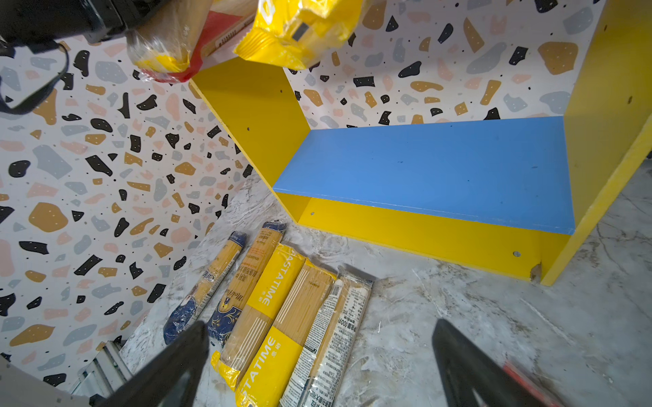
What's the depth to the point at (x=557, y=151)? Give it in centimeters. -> 31.9 cm.
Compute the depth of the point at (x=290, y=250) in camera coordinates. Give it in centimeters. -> 54.9 cm.
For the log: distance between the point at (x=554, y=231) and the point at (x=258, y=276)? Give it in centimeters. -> 52.8 cm.
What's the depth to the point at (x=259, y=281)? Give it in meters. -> 0.527 m.
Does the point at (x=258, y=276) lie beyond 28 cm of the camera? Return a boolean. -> True
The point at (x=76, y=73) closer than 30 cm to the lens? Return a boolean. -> False
